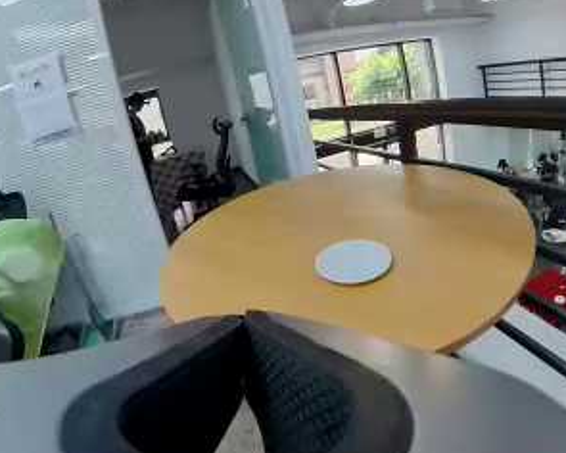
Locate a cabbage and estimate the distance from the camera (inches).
I can't answer that: there isn't a cabbage in the photo.
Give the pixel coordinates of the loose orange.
I can't answer that: there isn't a loose orange in the photo.
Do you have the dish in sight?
Yes
